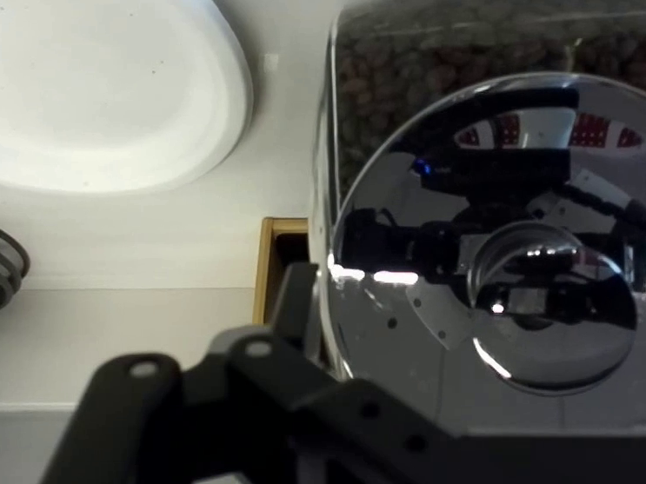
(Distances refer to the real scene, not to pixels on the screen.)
(1) Now find how far the spot at (377, 390) is from the spot at (644, 174).
Solution: Roughly 120 mm in a straight line.
(2) Now find how far the spot at (216, 25) is from the spot at (573, 120).
Solution: Roughly 169 mm in a straight line.
(3) Now find how far the spot at (621, 475) is from the spot at (81, 217).
Solution: Roughly 456 mm in a straight line.
(4) Which would the camera see as farther away: the spot at (644, 174) or the spot at (216, 25)?
Solution: That's the spot at (216, 25).
(5) Find the depth of the spot at (616, 441).
Solution: 92 mm from the camera.
